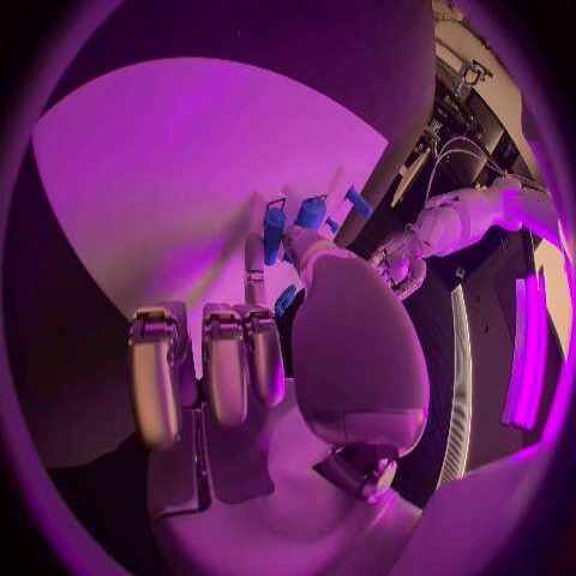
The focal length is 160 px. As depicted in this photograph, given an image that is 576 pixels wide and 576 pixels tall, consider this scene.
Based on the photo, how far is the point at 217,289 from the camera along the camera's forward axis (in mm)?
152

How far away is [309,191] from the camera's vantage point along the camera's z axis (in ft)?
0.43

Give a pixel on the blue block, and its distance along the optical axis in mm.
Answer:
[283, 299], 352 mm

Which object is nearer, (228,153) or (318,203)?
(228,153)

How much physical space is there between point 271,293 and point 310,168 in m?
0.19

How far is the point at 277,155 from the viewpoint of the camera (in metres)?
0.10

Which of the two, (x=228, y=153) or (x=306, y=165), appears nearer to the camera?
(x=228, y=153)

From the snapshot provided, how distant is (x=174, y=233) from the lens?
0.266 ft

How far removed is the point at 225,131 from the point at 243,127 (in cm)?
1.1

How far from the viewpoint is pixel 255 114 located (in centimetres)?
6.9

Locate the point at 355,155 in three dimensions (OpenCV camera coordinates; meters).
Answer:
(0.094, -0.138, 0.170)

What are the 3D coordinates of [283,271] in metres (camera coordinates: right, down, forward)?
(0.001, -0.021, 0.262)

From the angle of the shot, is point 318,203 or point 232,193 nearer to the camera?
point 232,193

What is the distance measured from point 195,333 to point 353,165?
265mm

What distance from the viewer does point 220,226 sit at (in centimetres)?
10.5

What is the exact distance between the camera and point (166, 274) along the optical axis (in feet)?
0.30

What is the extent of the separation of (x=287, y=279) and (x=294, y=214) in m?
0.18

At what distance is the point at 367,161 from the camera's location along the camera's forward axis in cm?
20.6
